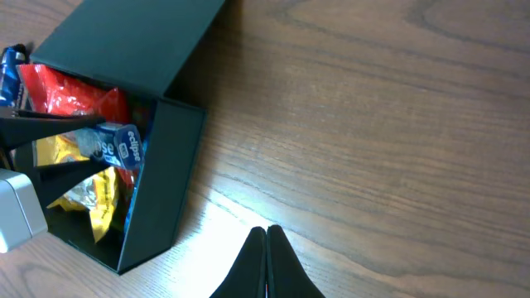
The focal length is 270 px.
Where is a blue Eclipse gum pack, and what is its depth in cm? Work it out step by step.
Pixel: (109, 143)
Opposite edges: (108, 163), (111, 124)
Size in the image = √((111 − 108)² + (163 − 124)²) = 39 px
Physical size ≈ 3.7 cm
Distance from the camera = focal length × physical size ÷ size in the image = 270 × 3.7 ÷ 39 = 25.6 cm
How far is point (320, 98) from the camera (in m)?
0.276
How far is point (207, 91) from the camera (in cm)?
32.2
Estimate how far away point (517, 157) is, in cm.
22.0
